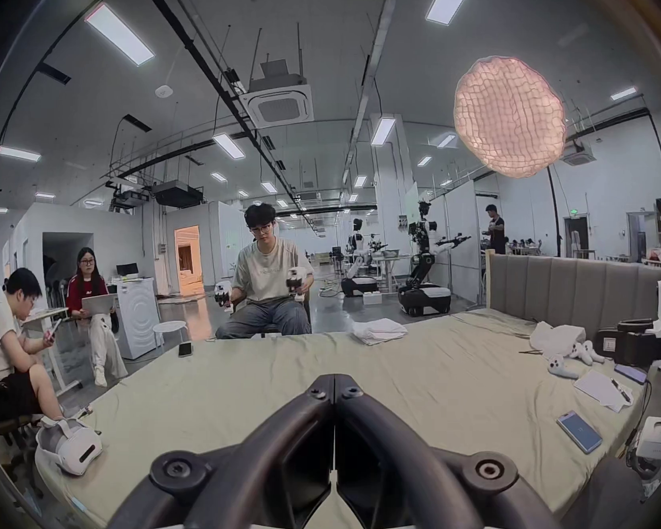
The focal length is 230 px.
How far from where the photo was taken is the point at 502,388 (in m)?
0.481

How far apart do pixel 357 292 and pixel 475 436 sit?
3.983 meters

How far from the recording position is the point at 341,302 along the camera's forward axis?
4.070 m

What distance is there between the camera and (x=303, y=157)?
774.9 cm

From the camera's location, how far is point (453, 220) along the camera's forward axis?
3.254 meters

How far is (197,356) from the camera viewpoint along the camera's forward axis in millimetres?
936

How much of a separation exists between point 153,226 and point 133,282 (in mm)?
5582

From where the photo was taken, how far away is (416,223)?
2.882 m

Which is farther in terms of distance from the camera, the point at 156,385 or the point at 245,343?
the point at 245,343

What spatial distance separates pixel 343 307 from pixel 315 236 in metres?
4.549

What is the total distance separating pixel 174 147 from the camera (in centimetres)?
534.7

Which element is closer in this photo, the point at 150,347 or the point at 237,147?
the point at 150,347

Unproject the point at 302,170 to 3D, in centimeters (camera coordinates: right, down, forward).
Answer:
(-109.6, -365.8, 821.5)

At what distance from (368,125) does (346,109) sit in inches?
39.18

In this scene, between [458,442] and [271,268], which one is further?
[271,268]

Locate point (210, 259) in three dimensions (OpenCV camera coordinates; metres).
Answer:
(-3.776, -0.209, 6.457)

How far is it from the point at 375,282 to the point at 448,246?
6.042 ft

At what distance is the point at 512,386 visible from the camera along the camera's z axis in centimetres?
47.2

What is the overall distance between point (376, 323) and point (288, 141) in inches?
297.10

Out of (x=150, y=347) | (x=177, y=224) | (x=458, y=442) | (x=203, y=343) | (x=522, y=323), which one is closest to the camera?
(x=458, y=442)

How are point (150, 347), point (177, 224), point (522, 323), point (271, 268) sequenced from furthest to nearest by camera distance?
point (177, 224)
point (150, 347)
point (271, 268)
point (522, 323)

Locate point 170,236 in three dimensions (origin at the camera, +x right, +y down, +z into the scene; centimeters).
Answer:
(-539.3, -101.3, 639.1)

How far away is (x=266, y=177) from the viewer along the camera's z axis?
7.849 m
